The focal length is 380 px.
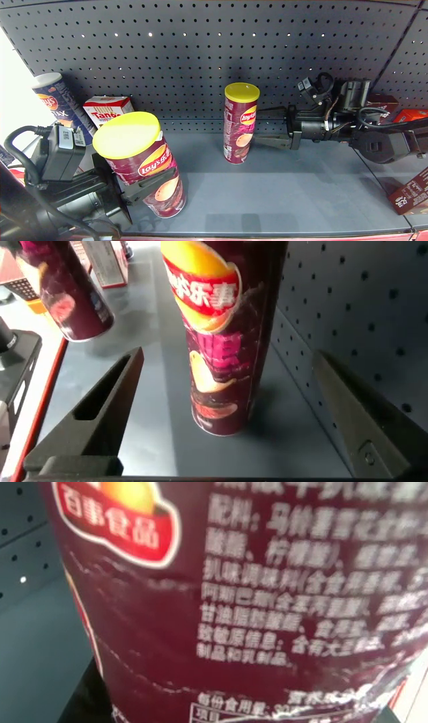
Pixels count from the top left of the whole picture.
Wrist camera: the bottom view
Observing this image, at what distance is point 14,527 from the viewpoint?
0.928 ft

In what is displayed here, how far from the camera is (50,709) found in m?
0.379

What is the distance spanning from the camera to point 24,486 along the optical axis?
11.01 inches

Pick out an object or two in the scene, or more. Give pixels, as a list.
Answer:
- can (278, 582)

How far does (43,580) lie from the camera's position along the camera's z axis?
322mm

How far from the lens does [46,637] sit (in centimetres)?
34.4

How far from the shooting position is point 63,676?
0.379m

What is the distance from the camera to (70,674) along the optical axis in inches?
15.30

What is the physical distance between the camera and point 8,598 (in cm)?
29.8
